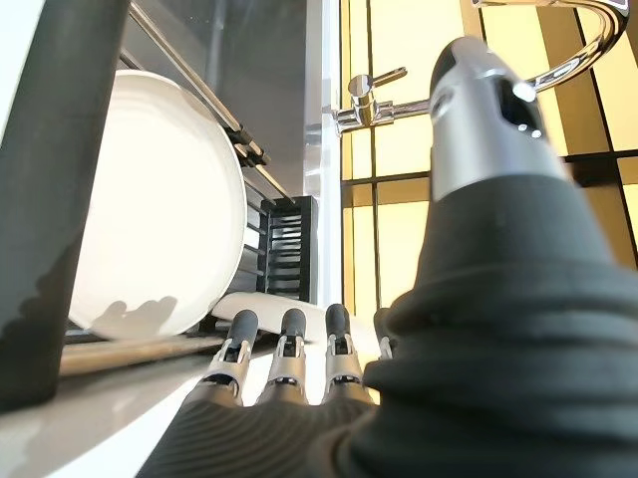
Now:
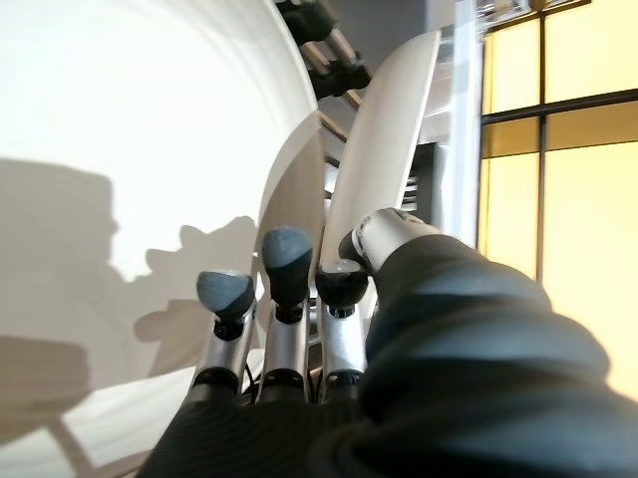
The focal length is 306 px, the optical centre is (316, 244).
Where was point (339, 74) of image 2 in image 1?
[252, 157]
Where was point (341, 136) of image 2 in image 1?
[253, 188]
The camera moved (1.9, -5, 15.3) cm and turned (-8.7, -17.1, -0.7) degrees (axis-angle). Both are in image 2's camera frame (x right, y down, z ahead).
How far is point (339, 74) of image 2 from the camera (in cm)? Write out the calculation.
In image 1: (252, 157)
Lens distortion: small
Without the rotation = (252, 157) rotated by (8.7, 17.1, 0.7) degrees = (345, 106)
Disparity in y = 106 − 74 = 32 px
Pixels from centre = 106 − 244 = -138 px
Depth = (focal length × move down − pixels from centre × move ahead) / disparity = (306 × (-5) − (-138) × 15.3) / 32 = (-1530 − (-2111.4)) / 32 = 581.4 / 32 = 18.2 cm
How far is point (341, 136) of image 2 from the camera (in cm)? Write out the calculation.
In image 1: (253, 188)
Lens distortion: small
Without the rotation = (253, 188) rotated by (8.7, 17.1, 0.7) degrees = (346, 139)
Disparity in x = 346 − 341 = 5 px, too small to triangulate
Depth by eye ≈ 26.1 cm
